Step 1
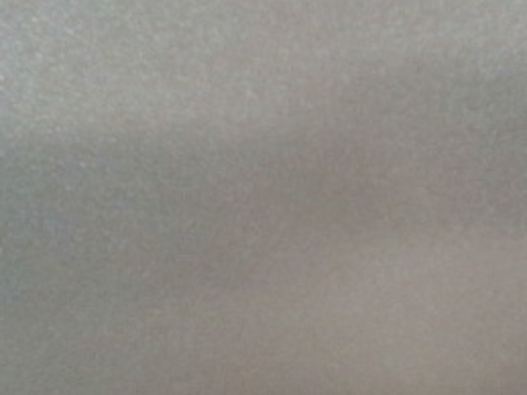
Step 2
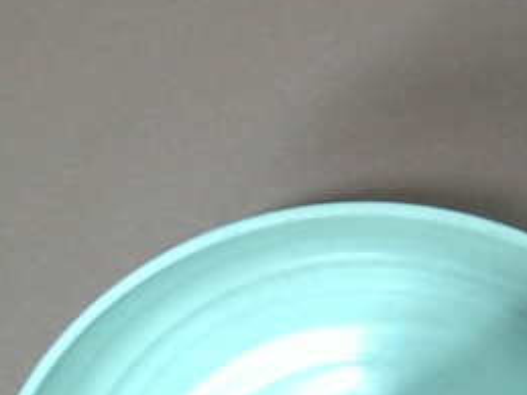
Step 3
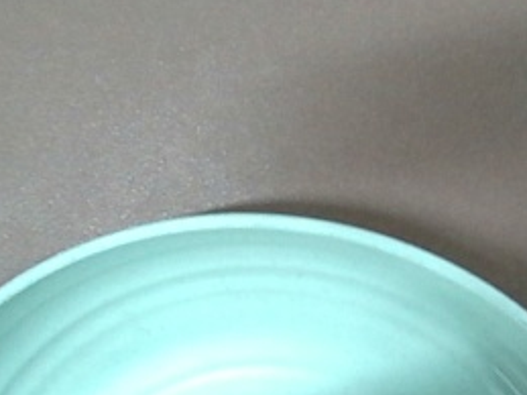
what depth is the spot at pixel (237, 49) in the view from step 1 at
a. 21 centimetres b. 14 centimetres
b. 14 centimetres
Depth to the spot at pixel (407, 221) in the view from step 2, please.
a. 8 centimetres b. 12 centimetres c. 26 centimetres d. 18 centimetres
d. 18 centimetres
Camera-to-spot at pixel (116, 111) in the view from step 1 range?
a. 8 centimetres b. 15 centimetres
b. 15 centimetres
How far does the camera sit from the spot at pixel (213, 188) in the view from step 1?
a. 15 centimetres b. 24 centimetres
a. 15 centimetres
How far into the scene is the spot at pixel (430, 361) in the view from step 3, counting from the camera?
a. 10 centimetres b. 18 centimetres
b. 18 centimetres
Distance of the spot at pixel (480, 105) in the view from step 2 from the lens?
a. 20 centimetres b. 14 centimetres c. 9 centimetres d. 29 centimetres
a. 20 centimetres
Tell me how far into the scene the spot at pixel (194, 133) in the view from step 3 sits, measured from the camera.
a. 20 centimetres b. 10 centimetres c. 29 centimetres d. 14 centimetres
a. 20 centimetres
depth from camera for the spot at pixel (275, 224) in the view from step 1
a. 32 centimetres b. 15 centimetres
b. 15 centimetres
